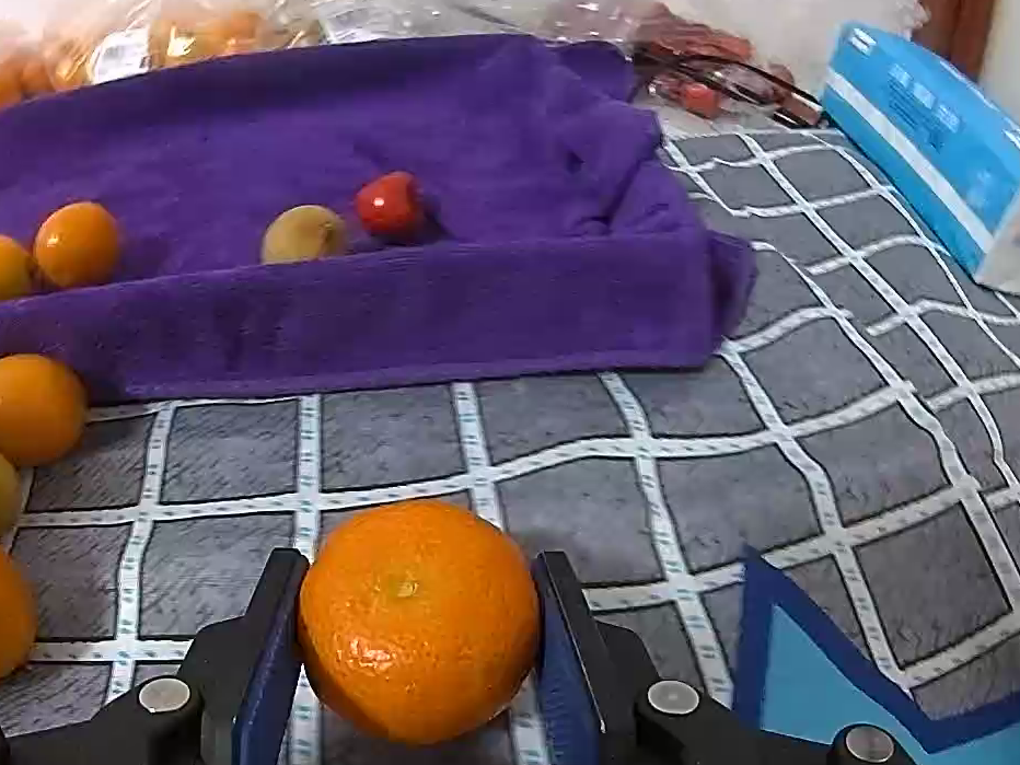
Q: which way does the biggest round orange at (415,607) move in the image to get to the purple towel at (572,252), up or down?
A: up
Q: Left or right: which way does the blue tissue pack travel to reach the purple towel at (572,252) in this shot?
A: left
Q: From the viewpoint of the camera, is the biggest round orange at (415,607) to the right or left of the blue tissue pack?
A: left
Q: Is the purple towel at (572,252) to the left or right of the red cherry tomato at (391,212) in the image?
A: right
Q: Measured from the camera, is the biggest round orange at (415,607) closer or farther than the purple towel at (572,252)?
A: closer
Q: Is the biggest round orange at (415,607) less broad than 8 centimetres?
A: Yes.
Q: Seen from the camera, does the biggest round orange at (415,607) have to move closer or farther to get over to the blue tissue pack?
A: farther
